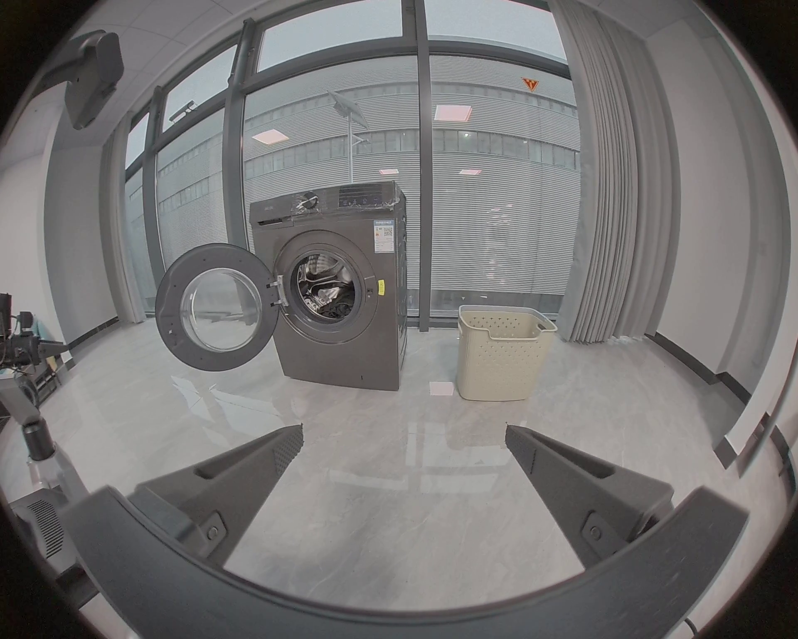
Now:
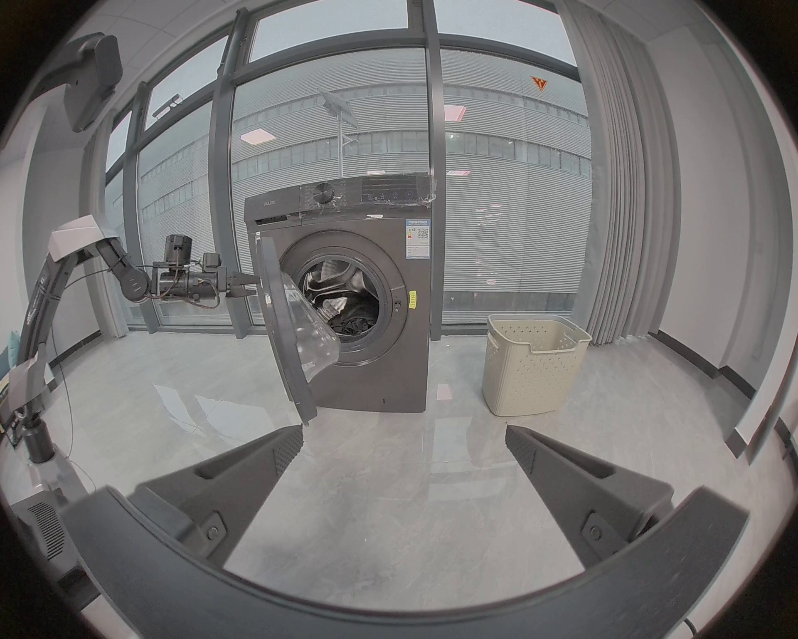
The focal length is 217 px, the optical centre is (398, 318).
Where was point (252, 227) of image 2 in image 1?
[255, 227]
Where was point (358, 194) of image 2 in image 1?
[335, 200]
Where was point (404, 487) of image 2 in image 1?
[366, 450]
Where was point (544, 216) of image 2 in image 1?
[532, 215]
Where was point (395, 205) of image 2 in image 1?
[364, 209]
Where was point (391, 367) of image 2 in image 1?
[366, 346]
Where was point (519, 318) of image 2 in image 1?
[492, 310]
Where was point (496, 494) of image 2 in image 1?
[448, 466]
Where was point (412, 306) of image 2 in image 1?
[381, 293]
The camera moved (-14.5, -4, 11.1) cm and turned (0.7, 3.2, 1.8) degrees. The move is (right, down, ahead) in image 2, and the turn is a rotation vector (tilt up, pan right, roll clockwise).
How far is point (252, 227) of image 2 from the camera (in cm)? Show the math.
Same point in image 1: (255, 227)
Lens distortion: too large to triangulate
Depth by eye ≈ 57.2 cm
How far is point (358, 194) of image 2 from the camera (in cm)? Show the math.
Same point in image 1: (335, 200)
Lens distortion: too large to triangulate
Depth by eye ≈ 52.4 cm
